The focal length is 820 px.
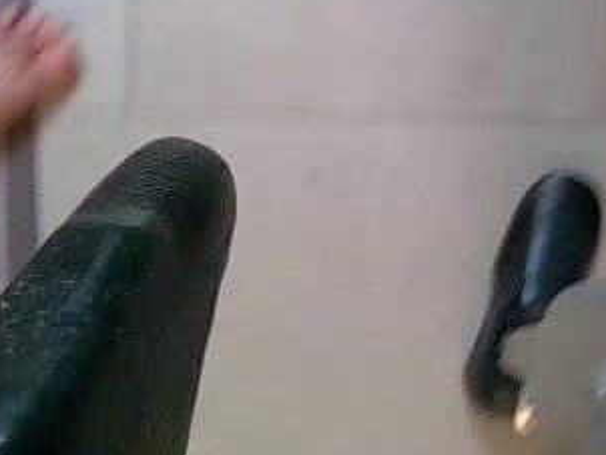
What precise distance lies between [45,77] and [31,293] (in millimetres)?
599

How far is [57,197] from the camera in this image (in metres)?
0.693

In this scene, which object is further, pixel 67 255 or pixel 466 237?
pixel 466 237

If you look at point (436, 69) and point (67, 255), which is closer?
point (67, 255)

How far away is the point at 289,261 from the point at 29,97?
0.753 feet

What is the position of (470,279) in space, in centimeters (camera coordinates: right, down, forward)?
(13.3, 4.2, 63.9)

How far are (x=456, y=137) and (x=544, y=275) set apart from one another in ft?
0.423

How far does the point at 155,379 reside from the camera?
0.250 ft

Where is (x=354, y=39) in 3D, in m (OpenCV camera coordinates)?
(0.040, -0.150, 0.637)

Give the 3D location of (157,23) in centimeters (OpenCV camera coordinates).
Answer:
(-11.5, -16.5, 66.4)

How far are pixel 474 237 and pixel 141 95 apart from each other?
29.0cm

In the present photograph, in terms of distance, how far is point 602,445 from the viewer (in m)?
0.279

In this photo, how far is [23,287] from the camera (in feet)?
0.237

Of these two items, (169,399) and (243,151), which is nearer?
(169,399)

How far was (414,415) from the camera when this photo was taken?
0.656m

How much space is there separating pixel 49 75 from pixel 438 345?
363 millimetres

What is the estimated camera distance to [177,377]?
84 millimetres

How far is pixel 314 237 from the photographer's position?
2.141 feet

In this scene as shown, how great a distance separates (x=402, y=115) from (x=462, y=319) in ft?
0.556

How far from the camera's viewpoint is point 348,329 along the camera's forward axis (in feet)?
2.151

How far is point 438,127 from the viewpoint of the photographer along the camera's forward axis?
63.0cm
